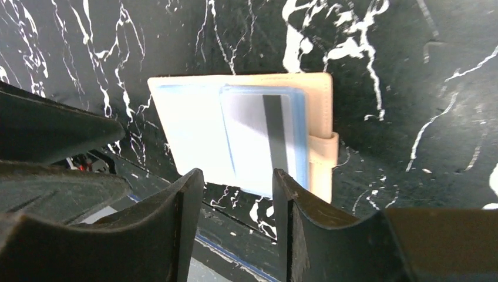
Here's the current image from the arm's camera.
Query: Check whether the card holder seen at x=313, y=82 sits less than 4 centimeters away from the jaw tips.
Result: no
